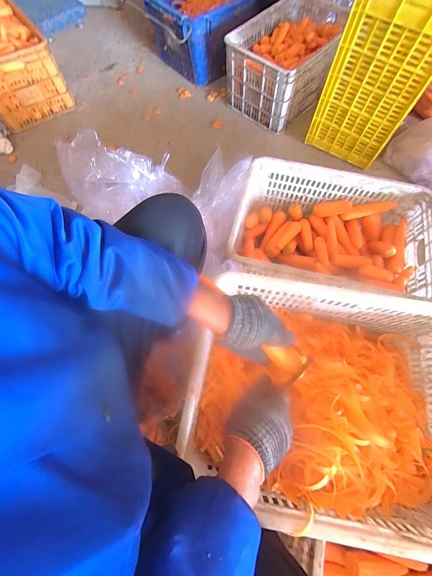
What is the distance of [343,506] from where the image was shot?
18.07 inches

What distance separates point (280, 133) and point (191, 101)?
459mm

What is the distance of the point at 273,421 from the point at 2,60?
1582mm

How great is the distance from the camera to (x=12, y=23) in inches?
42.43

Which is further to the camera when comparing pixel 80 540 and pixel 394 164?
pixel 394 164

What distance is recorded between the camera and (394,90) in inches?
28.74

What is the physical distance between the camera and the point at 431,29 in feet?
1.912

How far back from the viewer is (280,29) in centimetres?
100.8

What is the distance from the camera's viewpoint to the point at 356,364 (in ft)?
2.122

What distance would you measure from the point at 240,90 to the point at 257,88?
0.308 ft

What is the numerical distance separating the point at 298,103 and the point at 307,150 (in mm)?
201

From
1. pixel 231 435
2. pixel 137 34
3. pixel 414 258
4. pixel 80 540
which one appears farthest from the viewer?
pixel 137 34

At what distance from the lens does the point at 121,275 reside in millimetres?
328

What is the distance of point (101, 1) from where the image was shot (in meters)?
1.467

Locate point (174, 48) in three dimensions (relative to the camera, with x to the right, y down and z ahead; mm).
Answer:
(-191, -1105, 1081)

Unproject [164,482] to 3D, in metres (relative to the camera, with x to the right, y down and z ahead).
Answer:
(-0.063, 0.237, 0.326)

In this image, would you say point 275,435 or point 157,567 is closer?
point 157,567

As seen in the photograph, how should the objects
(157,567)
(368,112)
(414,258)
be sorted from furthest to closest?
1. (368,112)
2. (414,258)
3. (157,567)

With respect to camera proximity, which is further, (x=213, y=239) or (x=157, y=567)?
(x=213, y=239)

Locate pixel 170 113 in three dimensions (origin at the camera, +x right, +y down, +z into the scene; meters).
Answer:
(-0.221, -0.846, 1.154)

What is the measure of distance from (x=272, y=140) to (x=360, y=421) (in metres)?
1.131

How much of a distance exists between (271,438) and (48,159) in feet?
4.774

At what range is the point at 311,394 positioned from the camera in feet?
1.846
